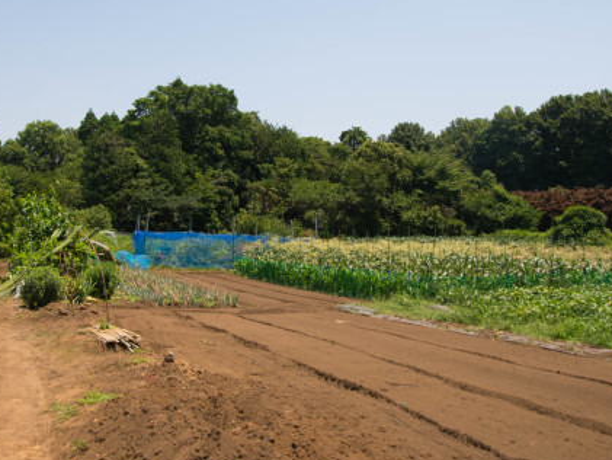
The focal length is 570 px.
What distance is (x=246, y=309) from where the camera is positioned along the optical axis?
54.6 ft

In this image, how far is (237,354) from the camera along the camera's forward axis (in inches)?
391

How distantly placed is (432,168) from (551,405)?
1714 inches

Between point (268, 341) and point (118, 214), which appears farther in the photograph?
point (118, 214)

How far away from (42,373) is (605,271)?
19.1 metres

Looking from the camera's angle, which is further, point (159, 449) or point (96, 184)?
point (96, 184)

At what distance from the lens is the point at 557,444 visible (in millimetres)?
5841

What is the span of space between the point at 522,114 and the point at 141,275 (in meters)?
68.7

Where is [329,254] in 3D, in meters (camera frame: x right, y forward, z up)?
(0.94, 24.74, -0.98)

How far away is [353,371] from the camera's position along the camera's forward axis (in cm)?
870

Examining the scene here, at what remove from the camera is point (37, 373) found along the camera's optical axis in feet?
28.8

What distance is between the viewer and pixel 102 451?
5.67 meters

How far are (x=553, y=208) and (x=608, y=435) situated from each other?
1904 inches

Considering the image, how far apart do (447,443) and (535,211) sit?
4716cm

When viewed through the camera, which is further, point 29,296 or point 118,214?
point 118,214

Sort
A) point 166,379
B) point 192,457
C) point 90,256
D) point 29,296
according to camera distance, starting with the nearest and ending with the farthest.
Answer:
point 192,457 → point 166,379 → point 29,296 → point 90,256

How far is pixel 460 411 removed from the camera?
6.87 meters

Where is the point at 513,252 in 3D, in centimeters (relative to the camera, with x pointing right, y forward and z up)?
(758, 2192, -77)

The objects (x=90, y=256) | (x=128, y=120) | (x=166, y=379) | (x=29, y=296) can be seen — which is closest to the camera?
(x=166, y=379)

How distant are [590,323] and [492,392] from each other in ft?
18.5

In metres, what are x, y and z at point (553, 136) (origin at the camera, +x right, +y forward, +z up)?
(29.54, 70.94, 11.44)

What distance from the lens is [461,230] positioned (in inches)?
1783

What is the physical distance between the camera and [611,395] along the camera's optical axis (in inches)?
306
